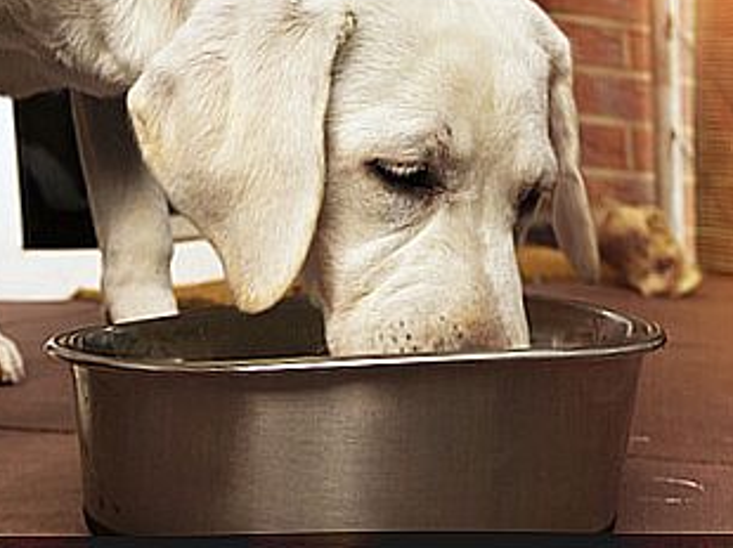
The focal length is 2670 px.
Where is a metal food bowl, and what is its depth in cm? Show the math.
Position in the image: (348, 423)
Endpoints: (79, 428), (627, 423)
Size in pixels = sqrt((627 - 79)^2 + (428 - 423)^2) = 548 px
True size ≈ 25.4 cm
Distance from the camera = focal length * true size / size in pixels = 2670 * 25.4 / 548 = 123.8 cm
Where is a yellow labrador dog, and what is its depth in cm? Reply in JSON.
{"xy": [161, 46], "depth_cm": 143.0}
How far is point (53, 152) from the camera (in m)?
1.727
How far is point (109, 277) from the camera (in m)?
1.662
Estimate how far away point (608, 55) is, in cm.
185.2
